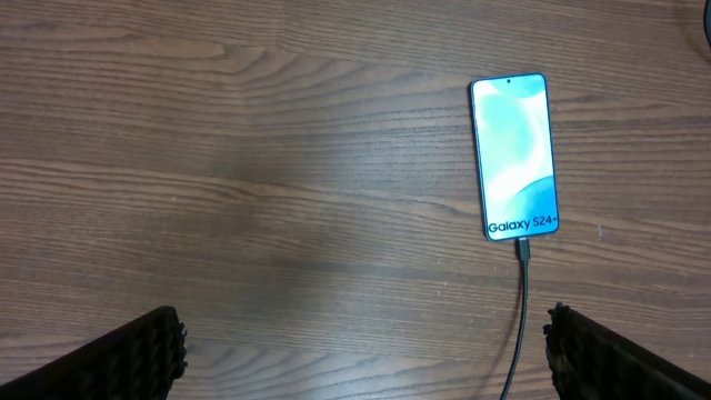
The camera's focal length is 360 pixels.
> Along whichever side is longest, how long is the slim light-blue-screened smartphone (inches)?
It measures roughly 6.1 in.
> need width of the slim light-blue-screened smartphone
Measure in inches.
I'd say 2.9 in.
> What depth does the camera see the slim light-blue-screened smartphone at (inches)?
13.5 in, roughly.
